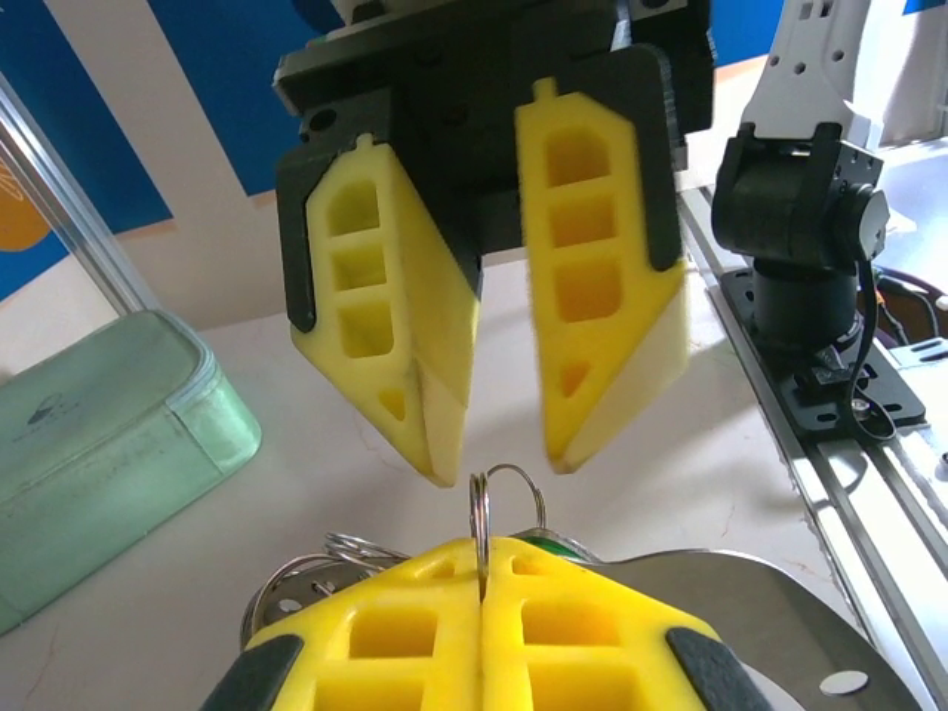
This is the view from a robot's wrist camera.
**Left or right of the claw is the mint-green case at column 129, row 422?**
Left.

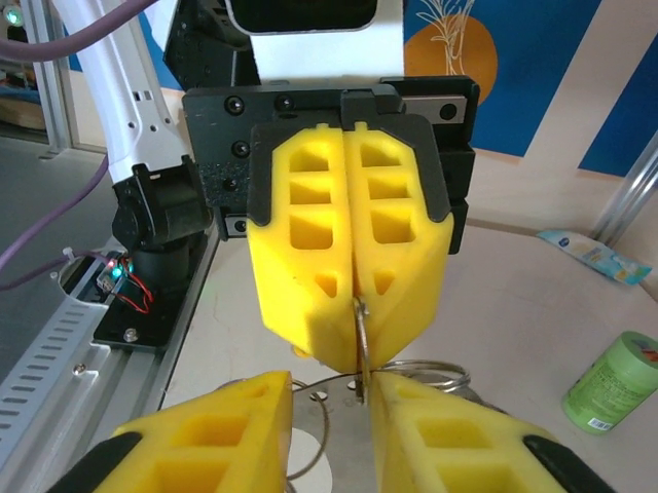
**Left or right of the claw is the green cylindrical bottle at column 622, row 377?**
Right.

